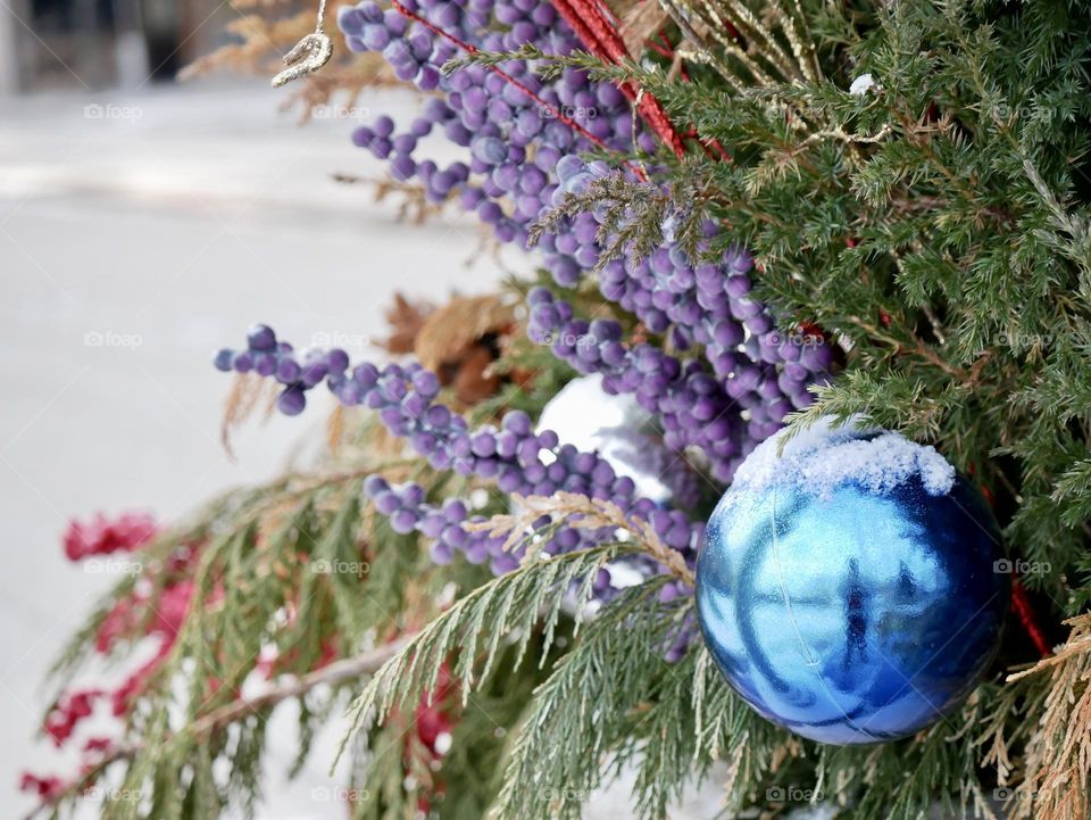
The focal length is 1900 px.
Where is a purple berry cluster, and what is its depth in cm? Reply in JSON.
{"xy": [461, 455], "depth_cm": 52.4}
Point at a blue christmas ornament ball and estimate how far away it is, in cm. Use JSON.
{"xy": [851, 584], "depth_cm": 45.9}
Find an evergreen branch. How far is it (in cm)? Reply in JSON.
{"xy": [479, 621], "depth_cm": 49.3}
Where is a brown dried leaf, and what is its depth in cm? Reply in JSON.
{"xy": [581, 520], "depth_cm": 50.8}
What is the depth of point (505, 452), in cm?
52.3
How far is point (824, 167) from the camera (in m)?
0.470
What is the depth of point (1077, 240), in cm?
43.3
